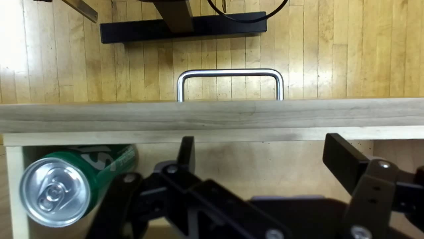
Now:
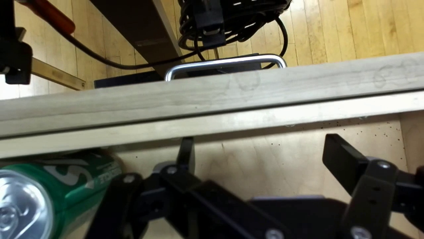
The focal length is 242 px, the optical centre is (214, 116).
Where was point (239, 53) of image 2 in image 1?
[246, 10]
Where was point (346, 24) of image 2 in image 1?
out of view
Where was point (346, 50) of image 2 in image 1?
[354, 18]
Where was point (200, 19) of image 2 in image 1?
out of view
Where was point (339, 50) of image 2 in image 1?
[347, 17]
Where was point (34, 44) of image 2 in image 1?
out of view
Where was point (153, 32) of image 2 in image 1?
out of view
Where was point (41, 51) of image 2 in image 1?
out of view
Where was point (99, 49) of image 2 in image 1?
out of view
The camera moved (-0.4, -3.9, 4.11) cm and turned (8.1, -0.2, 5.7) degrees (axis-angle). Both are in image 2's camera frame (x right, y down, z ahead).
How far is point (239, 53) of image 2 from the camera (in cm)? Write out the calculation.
In image 1: (246, 10)
Lens distortion: small
Corrected for the turn = (246, 10) rotated by (-8.1, 0.2, -5.7) degrees = (237, 46)
Disparity in y = 46 - 53 = -7 px, too small to triangulate
Depth ≈ 95.8 cm
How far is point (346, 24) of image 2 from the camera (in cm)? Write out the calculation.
In image 1: out of view, so can't triangulate
Depth ≈ 96.6 cm
